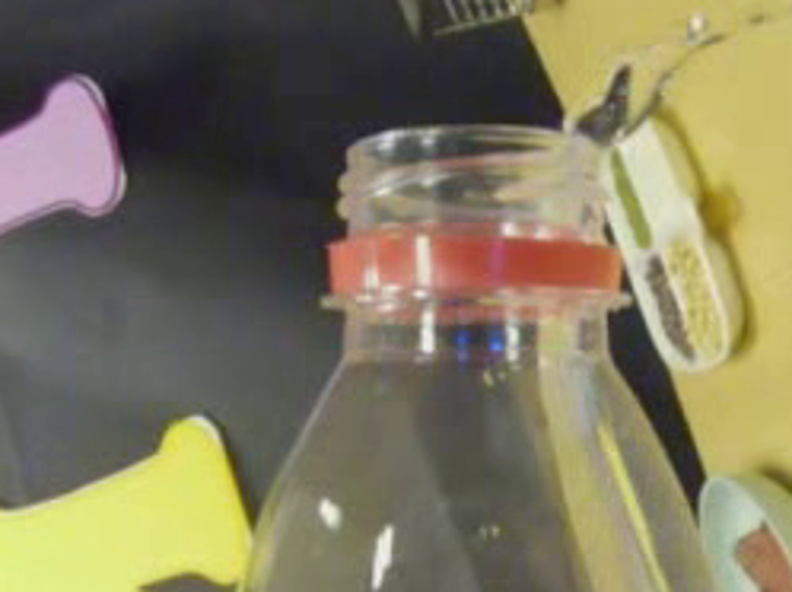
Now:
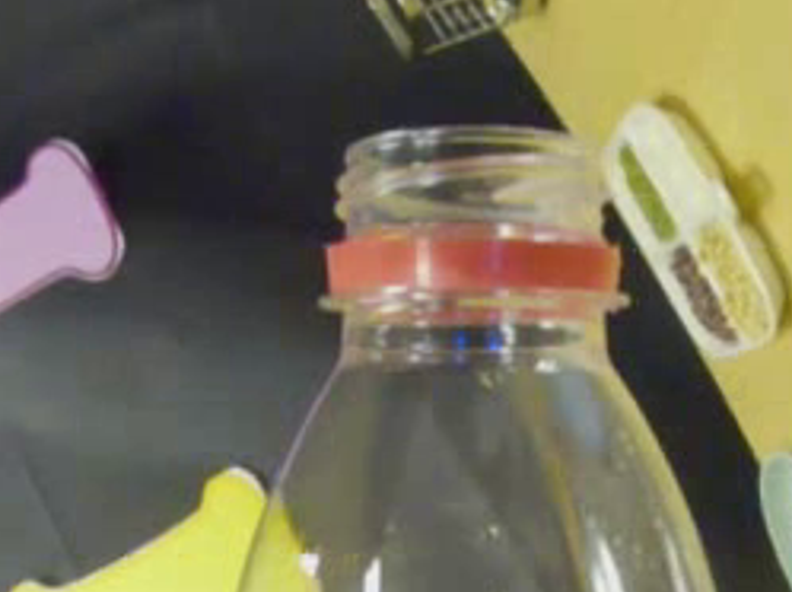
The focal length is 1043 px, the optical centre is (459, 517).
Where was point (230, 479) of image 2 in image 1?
[193, 426]
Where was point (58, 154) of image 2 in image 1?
[77, 89]
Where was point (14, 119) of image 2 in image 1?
[41, 51]
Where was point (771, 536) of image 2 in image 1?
[707, 559]
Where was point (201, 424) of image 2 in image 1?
[174, 370]
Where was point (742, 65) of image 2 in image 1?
[732, 82]
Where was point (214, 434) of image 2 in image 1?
[185, 381]
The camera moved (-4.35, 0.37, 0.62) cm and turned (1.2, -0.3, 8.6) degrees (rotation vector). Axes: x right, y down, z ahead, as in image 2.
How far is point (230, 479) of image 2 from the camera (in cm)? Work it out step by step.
Match in image 1: (193, 426)
Lens distortion: too large to triangulate
Depth ≈ 83.0 cm
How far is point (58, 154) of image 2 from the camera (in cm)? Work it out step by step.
Match in image 1: (77, 89)
Lens distortion: too large to triangulate
Depth ≈ 85.5 cm
